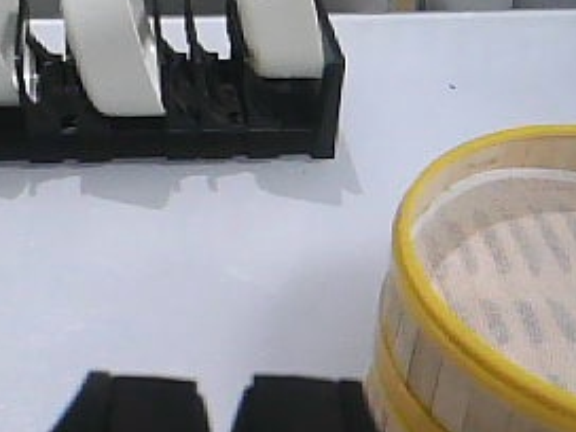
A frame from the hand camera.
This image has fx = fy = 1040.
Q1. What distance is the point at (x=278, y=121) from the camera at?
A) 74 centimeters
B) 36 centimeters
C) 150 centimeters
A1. A

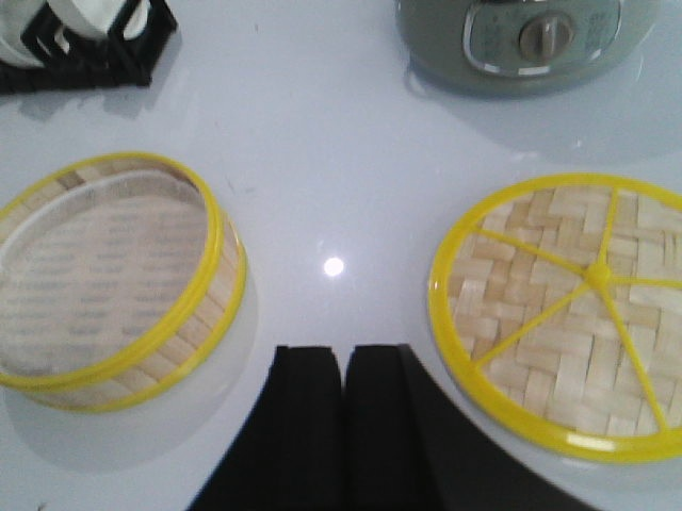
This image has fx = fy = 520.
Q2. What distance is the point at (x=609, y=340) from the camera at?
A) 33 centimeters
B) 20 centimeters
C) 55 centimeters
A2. A

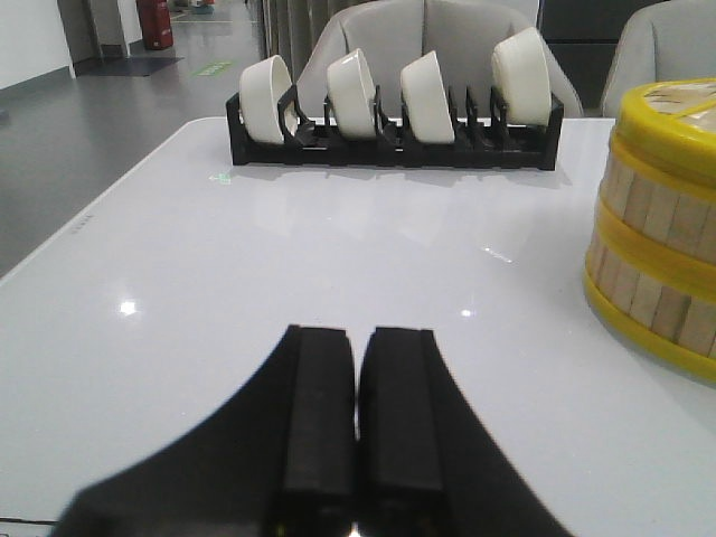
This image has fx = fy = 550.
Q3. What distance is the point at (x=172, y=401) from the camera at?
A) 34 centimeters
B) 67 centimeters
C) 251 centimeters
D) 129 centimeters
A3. A

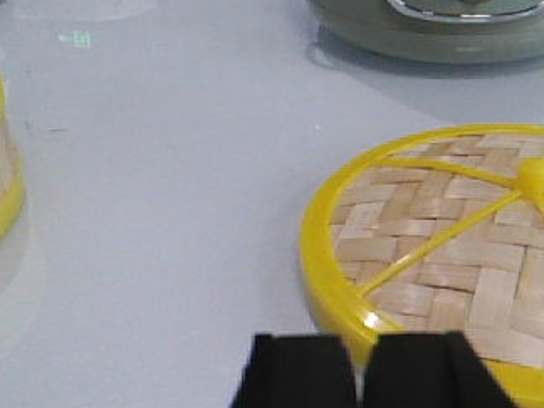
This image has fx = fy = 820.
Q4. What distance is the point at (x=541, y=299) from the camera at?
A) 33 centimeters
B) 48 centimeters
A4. A

